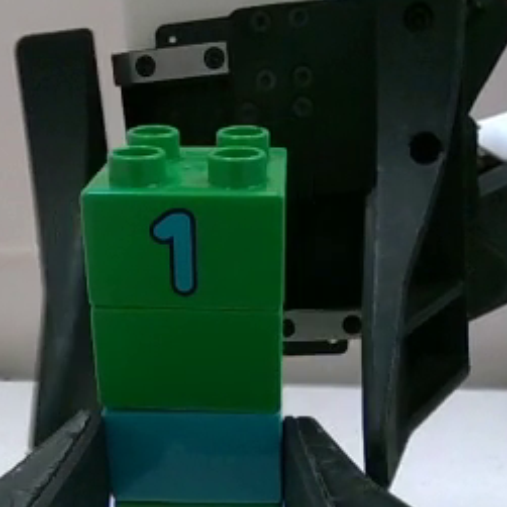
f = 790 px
**how long is the green brick at column 162, row 358
A) 0.02 meters
B) 0.03 meters**
B

